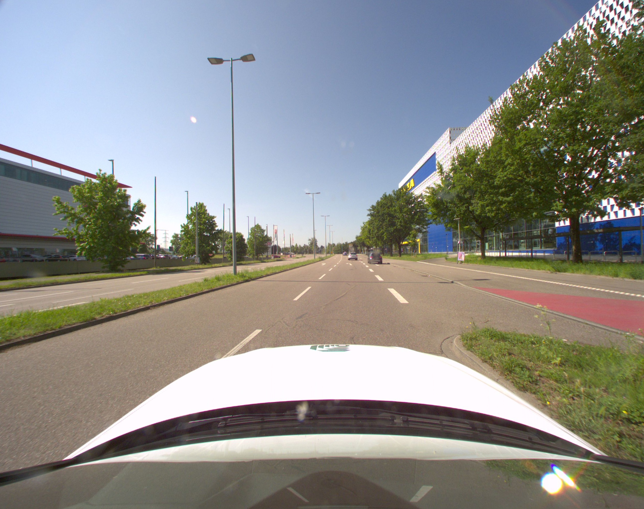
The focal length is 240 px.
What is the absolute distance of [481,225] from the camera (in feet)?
96.3

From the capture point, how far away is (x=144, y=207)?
26448 mm

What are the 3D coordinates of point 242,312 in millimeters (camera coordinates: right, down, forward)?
(-2171, 1516, 6262)

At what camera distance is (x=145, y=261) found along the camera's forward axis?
3561cm

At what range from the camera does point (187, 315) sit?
5.84 meters

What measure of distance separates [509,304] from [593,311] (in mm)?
1681

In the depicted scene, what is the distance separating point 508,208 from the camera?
2249 cm

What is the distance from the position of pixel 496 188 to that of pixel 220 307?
22.8 m

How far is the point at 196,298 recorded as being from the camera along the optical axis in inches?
316

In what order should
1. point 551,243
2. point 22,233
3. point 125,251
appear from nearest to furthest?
point 125,251, point 551,243, point 22,233

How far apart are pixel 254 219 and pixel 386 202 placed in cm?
3339

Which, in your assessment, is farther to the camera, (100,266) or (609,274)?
(100,266)

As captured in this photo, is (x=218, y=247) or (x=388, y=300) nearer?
(x=388, y=300)

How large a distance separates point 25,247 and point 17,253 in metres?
10.2

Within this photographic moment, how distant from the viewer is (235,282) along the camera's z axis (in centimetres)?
1141

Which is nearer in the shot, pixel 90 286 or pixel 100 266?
pixel 90 286

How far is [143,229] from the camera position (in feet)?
89.5

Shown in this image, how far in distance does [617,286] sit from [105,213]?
35.9 meters

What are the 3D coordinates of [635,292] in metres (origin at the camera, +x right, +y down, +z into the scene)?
(9.70, 1.23, 7.57)

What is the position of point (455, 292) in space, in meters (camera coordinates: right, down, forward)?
(4.91, 1.48, 9.16)

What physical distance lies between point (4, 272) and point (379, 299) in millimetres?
32064

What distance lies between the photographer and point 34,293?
11670 millimetres

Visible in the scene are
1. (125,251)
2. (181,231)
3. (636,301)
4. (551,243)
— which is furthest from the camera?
(551,243)
